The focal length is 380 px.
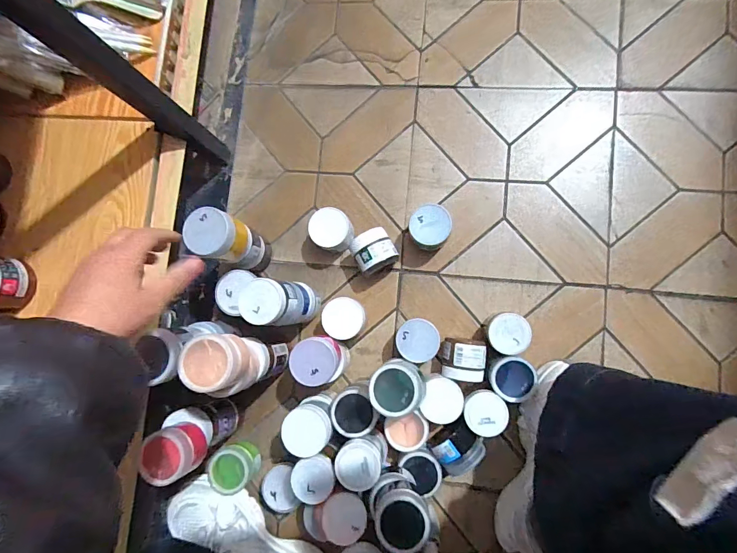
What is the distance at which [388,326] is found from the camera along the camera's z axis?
58.1cm

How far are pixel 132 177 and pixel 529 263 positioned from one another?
0.570 meters

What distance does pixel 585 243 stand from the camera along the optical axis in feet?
1.819

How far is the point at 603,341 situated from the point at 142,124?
709 millimetres

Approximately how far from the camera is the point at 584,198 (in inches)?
22.06

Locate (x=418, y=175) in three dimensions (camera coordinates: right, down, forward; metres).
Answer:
(0.078, -0.157, 0.598)

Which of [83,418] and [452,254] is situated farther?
[452,254]

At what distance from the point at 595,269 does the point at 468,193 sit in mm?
211

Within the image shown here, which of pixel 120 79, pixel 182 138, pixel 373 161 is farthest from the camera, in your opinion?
pixel 373 161

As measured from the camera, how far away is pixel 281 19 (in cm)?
64.6

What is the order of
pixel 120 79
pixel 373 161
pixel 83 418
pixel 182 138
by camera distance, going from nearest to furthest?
pixel 83 418 < pixel 120 79 < pixel 182 138 < pixel 373 161

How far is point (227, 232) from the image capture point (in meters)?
0.468

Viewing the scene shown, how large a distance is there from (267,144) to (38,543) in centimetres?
56.0

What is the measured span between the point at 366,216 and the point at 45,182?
0.457 metres

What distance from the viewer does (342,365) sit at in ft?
1.760

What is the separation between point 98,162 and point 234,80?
0.253 metres

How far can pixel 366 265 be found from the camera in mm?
539

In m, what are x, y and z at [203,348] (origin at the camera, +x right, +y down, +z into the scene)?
(-0.175, 0.077, 0.409)

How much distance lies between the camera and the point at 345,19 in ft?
2.073

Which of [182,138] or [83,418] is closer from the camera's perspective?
[83,418]

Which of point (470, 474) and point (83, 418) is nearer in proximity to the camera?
point (83, 418)

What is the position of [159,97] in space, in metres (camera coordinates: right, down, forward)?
(-0.258, -0.222, 0.476)

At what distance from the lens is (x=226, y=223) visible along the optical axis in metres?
0.465
